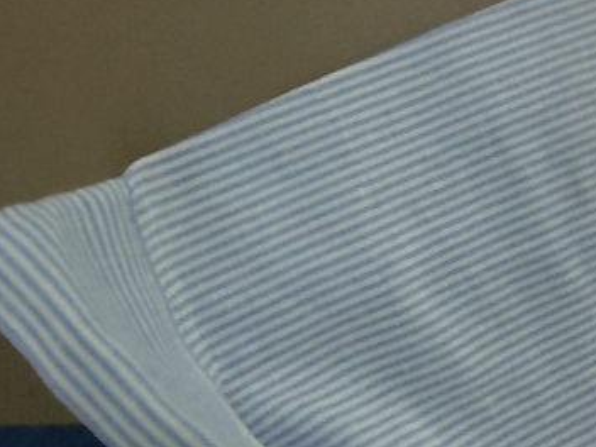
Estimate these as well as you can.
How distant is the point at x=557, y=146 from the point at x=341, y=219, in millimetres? 56
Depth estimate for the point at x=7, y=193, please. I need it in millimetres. 153
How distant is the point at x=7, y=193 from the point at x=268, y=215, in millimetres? 52
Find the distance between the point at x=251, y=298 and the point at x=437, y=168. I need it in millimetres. 52
